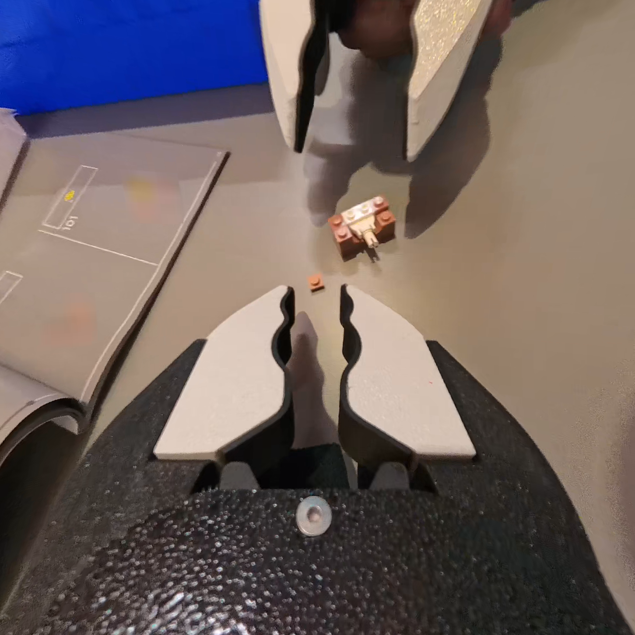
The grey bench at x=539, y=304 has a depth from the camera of 139 mm.
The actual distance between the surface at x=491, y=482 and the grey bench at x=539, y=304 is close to 114 mm.
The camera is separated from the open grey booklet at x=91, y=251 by 202 mm.
